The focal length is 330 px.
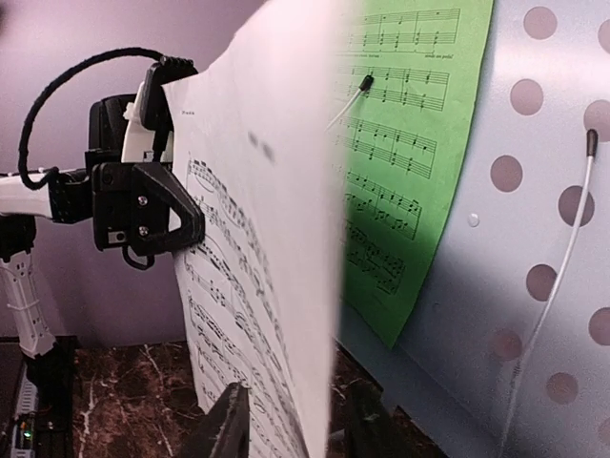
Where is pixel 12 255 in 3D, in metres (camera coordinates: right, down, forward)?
(-0.455, 0.041, 0.386)

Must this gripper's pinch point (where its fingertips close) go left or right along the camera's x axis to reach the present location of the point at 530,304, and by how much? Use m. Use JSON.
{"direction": "right", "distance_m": 0.123}

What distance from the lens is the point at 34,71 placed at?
0.466 meters

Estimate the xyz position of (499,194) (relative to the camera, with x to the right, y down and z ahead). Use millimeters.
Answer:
(109, -19, 151)

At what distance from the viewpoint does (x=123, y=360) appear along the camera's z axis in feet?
2.221

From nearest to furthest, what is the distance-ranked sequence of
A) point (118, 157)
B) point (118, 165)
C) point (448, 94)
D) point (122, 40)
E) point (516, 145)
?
point (516, 145)
point (448, 94)
point (118, 165)
point (118, 157)
point (122, 40)

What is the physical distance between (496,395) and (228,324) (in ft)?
0.545

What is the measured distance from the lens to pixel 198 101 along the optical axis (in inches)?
6.34

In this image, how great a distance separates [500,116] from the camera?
0.468 ft

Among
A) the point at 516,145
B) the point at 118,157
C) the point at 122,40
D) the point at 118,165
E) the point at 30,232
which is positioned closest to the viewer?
the point at 516,145

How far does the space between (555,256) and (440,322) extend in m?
0.088

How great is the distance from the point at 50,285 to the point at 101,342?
21.0 cm

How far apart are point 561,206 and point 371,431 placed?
137mm

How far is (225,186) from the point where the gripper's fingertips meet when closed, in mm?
94

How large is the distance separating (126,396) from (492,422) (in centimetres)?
68.6

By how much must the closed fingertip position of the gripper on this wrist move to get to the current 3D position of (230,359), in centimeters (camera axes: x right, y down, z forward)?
(-3.9, 2.4, 8.5)

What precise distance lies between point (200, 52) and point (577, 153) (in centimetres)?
72.5

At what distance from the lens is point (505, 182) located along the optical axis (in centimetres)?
14.7

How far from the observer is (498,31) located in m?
0.131

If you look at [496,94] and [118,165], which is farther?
[118,165]

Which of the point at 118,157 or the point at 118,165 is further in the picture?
the point at 118,157

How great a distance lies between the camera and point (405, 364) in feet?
0.689

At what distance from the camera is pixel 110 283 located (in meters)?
0.709

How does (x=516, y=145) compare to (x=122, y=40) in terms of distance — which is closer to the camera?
(x=516, y=145)

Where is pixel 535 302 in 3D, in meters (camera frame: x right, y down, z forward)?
(0.124, 0.038, 0.136)

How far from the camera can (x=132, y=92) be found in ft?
1.944

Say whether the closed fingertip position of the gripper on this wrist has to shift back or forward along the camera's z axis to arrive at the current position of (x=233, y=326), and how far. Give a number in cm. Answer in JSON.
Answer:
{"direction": "forward", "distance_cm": 7.4}
